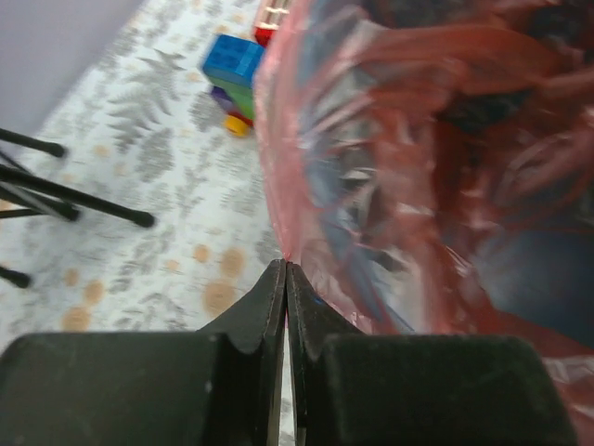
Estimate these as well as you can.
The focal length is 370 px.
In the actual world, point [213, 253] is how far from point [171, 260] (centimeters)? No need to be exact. About 5 cm.
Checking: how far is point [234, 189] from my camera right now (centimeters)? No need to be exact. Somewhere near 42 cm.
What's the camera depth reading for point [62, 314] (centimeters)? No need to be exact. Approximately 43 cm.
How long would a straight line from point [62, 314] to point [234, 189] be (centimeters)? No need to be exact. Around 26 cm.
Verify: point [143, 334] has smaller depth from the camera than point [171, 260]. Yes.
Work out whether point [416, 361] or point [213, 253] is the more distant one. I'd go with point [213, 253].
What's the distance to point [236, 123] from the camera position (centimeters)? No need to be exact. Approximately 42 cm.
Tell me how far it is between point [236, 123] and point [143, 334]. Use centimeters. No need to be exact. 41 cm or so.
